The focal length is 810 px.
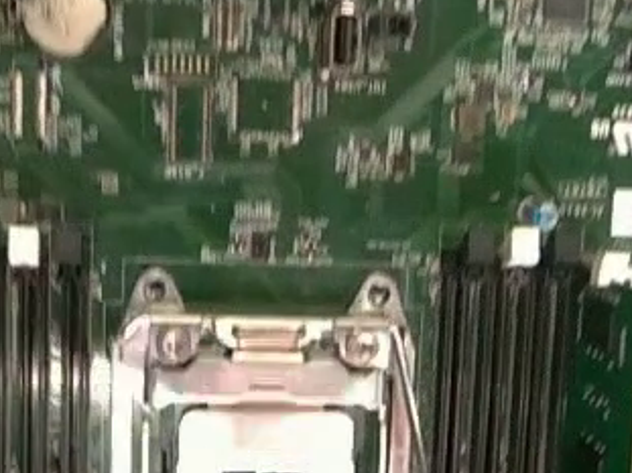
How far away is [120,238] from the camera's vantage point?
19.7 cm

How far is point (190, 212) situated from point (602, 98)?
109mm

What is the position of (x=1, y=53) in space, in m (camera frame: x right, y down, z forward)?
(-0.076, -0.044, 0.186)

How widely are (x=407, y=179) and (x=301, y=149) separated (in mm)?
28

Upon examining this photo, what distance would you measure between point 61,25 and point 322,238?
82mm

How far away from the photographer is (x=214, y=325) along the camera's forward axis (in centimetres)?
19.8

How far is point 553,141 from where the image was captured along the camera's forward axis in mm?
213

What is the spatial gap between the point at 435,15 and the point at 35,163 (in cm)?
10.6

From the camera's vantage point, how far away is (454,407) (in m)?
0.214

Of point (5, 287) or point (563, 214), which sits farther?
point (563, 214)

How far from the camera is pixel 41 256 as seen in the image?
7.32 inches

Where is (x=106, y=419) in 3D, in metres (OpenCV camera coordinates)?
(-0.053, 0.046, 0.199)

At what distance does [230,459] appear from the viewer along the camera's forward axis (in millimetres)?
199

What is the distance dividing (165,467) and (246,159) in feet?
0.263

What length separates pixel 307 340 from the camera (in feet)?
0.663

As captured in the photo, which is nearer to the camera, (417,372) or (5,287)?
(5,287)

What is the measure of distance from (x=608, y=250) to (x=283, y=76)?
0.096 m

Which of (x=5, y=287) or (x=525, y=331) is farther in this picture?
(x=525, y=331)

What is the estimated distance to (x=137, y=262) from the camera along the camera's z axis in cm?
19.8

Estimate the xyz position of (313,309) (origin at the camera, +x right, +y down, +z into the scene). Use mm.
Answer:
(-1, 18, 207)

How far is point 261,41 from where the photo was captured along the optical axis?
0.197 meters
